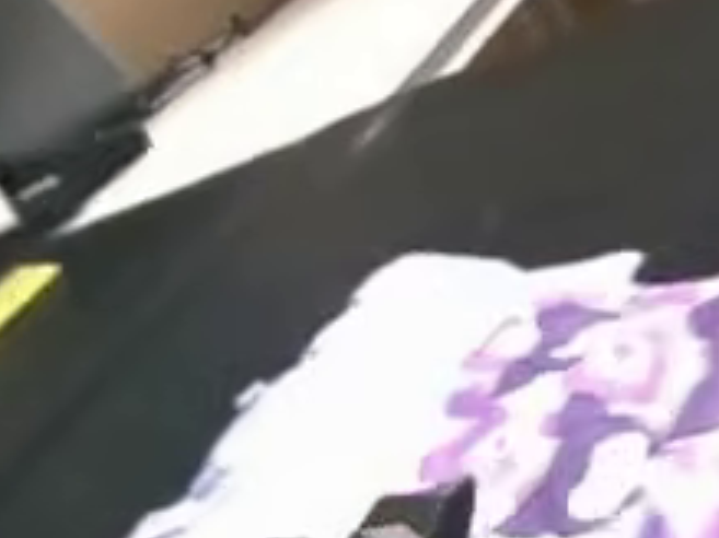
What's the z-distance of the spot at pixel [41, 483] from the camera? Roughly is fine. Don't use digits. twenty-eight inches
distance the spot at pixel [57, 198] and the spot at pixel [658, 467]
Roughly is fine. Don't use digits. six inches
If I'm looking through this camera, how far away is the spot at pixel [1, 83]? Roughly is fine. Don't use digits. sixty-eight inches
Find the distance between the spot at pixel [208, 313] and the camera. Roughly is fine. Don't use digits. twenty-nine inches
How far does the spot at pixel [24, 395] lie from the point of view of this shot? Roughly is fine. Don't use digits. thirty-five inches
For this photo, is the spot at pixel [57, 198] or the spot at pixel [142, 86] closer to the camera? the spot at pixel [57, 198]
